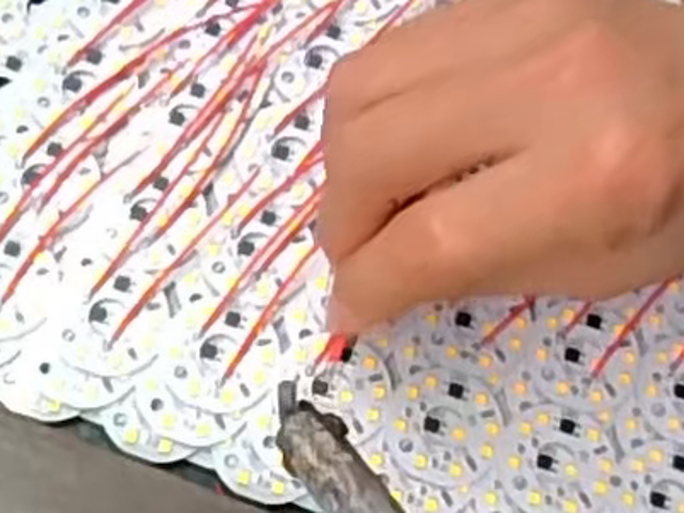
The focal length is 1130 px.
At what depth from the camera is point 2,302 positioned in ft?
0.970

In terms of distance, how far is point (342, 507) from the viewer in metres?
0.217

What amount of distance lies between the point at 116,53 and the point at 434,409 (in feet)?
0.443

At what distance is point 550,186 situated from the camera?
23.9 cm

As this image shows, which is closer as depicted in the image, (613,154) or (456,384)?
(613,154)

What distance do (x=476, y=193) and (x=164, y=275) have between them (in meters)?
0.097

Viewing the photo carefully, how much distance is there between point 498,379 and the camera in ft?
0.994

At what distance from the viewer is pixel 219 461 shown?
0.952ft

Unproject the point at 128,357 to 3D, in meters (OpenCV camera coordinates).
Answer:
(-0.056, 0.026, 0.294)

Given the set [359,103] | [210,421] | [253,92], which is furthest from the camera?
[253,92]

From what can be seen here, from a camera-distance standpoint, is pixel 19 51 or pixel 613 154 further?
pixel 19 51

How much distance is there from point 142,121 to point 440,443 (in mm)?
121

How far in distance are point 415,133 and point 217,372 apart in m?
0.087

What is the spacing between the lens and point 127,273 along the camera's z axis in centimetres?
30.2

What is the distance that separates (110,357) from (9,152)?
6.6 cm

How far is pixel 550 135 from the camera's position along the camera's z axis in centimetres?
24.0

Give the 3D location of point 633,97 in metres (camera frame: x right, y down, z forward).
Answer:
(0.060, -0.032, 0.239)

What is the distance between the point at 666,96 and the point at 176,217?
13.3 cm

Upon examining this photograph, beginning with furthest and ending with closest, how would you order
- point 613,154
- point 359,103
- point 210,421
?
1. point 210,421
2. point 359,103
3. point 613,154

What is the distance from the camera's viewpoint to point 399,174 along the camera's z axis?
0.841 ft

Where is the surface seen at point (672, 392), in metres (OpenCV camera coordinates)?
(0.089, 0.037, 0.307)

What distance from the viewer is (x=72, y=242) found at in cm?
30.4
